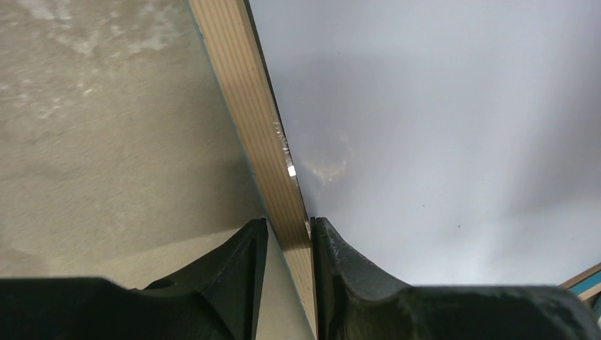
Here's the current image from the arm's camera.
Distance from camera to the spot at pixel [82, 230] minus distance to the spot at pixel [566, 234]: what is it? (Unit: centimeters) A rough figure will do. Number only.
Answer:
-13
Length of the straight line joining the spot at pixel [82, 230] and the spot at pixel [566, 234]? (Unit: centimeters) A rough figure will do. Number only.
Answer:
34
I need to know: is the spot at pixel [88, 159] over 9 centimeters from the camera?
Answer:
Yes.
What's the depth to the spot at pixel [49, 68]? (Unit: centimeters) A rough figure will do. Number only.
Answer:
10
